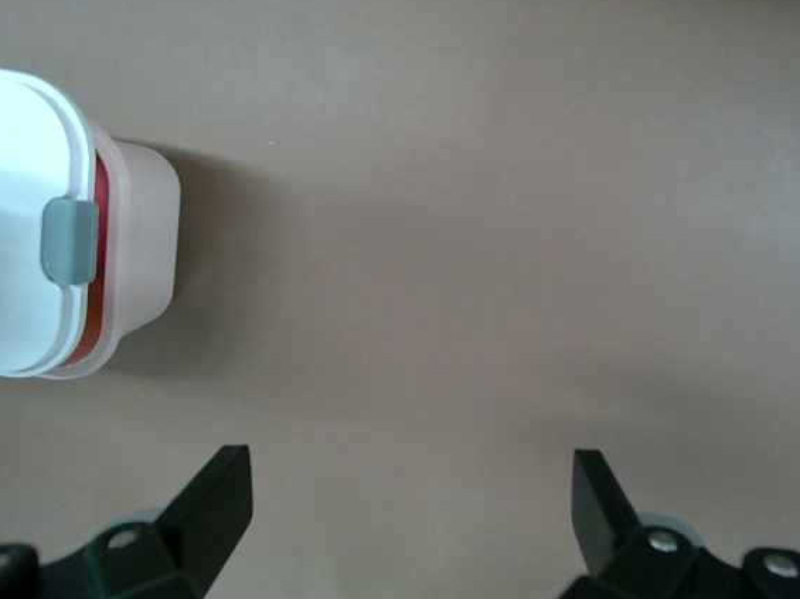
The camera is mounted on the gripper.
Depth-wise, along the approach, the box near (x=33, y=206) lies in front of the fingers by 280 mm.
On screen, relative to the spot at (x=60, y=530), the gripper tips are higher.
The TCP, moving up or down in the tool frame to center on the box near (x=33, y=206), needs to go 74 mm up.
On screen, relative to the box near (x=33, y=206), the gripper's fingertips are lower.
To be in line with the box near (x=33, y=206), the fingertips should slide 320 mm to the left.
